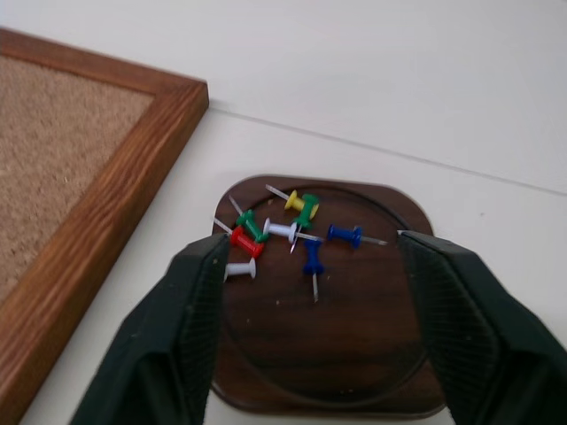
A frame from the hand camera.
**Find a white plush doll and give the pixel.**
Not visible.

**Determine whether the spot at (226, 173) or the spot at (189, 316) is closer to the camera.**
spot at (189, 316)

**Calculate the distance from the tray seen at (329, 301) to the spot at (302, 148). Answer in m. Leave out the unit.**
0.085

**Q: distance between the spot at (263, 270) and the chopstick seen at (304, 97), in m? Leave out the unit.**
No chopstick visible.

